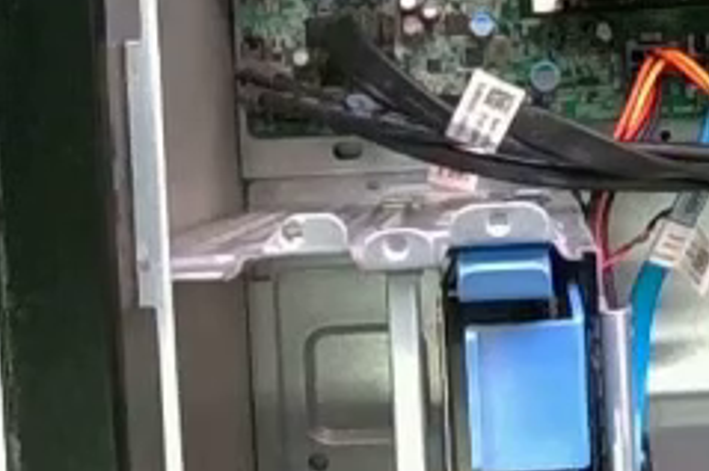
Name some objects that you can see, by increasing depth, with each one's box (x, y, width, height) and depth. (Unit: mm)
1. blue plastic latch: [457, 246, 98, 59], 202 mm
2. silver metal bracket: [172, 190, 421, 91], 207 mm

